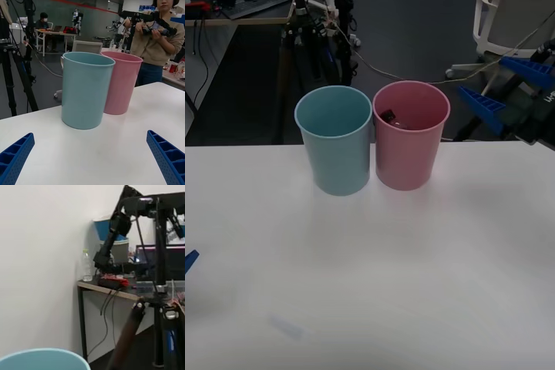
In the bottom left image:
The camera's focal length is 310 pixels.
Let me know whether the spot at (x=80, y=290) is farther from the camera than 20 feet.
no

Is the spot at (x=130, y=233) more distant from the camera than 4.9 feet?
yes

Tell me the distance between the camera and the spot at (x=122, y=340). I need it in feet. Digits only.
3.1

